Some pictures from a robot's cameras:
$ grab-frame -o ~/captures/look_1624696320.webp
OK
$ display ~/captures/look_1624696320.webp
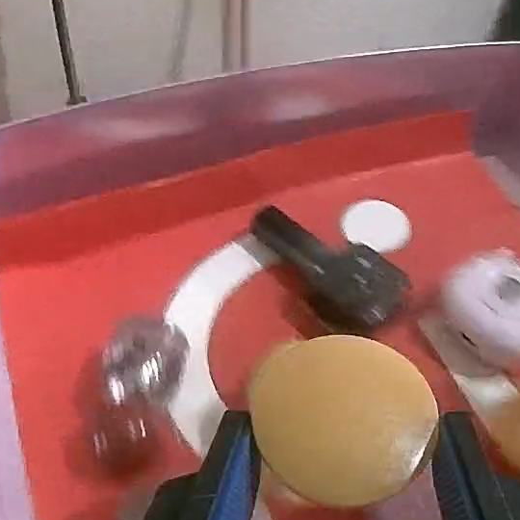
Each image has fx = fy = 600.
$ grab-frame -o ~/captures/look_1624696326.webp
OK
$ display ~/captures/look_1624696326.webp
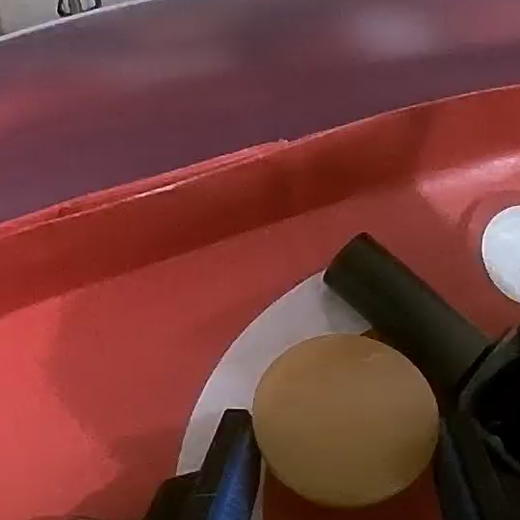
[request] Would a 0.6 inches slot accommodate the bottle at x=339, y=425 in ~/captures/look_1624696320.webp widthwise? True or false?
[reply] false
